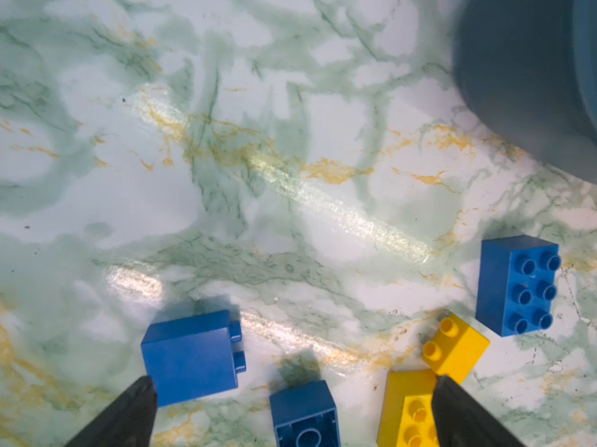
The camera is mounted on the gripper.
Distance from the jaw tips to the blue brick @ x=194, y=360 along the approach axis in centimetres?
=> Moving straight along its axis, the tool tip reaches the level of the blue brick @ x=194, y=360 after 3.7 cm.
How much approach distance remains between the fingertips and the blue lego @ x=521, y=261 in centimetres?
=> The remaining forward travel before the fingers are even with the blue lego @ x=521, y=261 is 7.1 cm.
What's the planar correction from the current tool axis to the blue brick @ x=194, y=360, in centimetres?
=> The sideways and vertical offset from the gripper's axis to the blue brick @ x=194, y=360 is 4.3 cm to the left and 2.9 cm down.
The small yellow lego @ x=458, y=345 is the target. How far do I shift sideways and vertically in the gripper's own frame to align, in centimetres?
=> To center the small yellow lego @ x=458, y=345 on the tool axis, the gripper moves 9.6 cm to the right and 4.8 cm down.
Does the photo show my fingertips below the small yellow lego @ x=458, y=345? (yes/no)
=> Yes.
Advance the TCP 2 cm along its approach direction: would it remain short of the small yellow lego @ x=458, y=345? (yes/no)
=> yes
